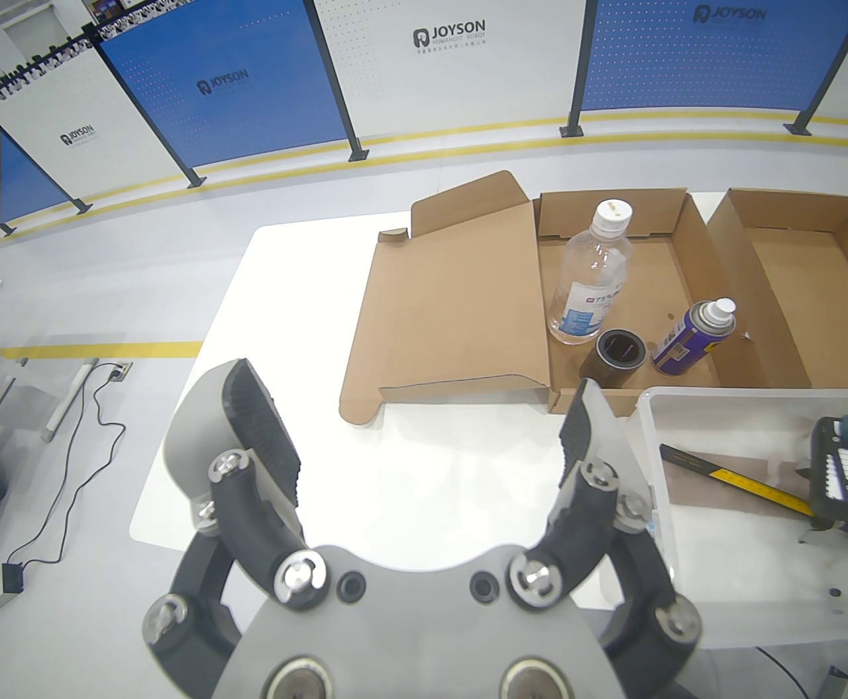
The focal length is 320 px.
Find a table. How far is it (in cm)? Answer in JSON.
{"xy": [424, 451], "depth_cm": 38.8}
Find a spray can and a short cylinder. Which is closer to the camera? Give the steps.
Spray can: pixel (691, 335), depth: about 31.3 cm
Short cylinder: pixel (616, 357), depth: about 34.5 cm
Compare the depths: 31.3 < 34.5
Answer: spray can
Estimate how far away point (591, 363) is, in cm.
35.2
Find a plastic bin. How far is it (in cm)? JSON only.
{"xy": [730, 392], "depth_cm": 27.0}
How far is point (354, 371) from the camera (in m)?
0.452
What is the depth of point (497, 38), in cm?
166.2
